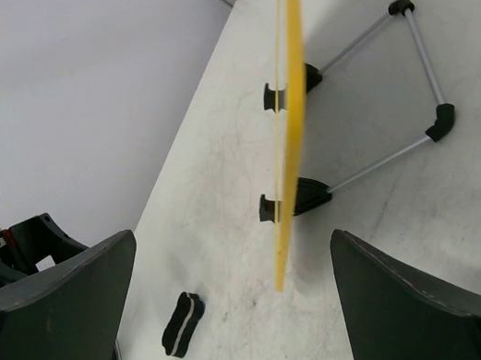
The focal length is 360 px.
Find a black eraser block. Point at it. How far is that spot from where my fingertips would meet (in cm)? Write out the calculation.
Where the fingertips would meet: at (231, 241), depth ≈ 14.9 cm
Black eraser block: at (189, 311), depth ≈ 41.1 cm
Ahead = object depth - fingertip depth = 41.1 - 14.9 = 26.2 cm
Right of the fingertips ≈ -5.0 cm
Down from the fingertips ≈ 11.1 cm
Distance = √(ahead² + right² + down²) = √(26.2² + (-5.0)² + 11.1²) = 28.9 cm
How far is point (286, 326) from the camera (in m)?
0.30
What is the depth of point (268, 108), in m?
0.42
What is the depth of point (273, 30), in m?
0.54
